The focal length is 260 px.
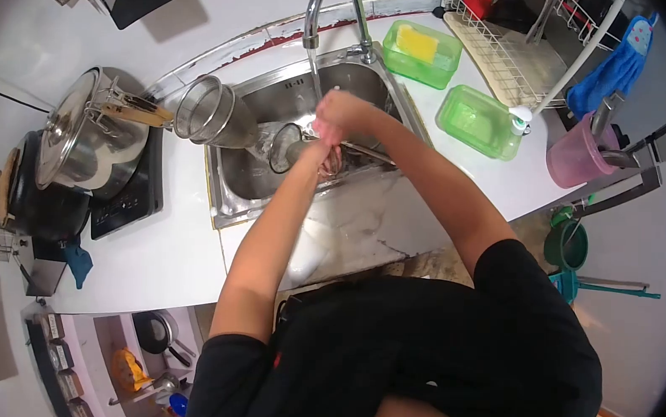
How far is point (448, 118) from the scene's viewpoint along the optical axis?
448 mm

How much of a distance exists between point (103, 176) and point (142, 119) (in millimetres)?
277

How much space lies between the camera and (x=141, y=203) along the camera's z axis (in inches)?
18.10

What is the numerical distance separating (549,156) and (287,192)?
1.861 feet

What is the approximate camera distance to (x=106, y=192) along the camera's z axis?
48.0 centimetres

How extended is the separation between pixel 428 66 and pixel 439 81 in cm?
4.1

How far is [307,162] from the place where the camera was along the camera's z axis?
40.3 cm

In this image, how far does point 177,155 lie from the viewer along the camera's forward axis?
0.546 meters

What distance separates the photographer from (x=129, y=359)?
34.96 inches

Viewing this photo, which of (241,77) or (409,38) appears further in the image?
(241,77)

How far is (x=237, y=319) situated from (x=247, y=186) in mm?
455

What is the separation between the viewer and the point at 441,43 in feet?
1.516

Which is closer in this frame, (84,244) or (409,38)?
(409,38)

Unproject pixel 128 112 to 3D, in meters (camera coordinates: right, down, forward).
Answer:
(-0.392, -0.190, 0.356)

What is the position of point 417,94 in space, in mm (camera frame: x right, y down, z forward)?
(183, -242, 491)

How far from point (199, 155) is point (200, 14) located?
1.128 feet

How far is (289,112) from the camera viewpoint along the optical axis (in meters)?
0.764

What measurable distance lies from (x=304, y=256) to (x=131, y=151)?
1.570 feet

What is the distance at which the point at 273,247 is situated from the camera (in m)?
0.325

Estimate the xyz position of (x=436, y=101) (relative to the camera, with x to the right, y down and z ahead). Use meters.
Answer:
(0.223, -0.226, 0.484)
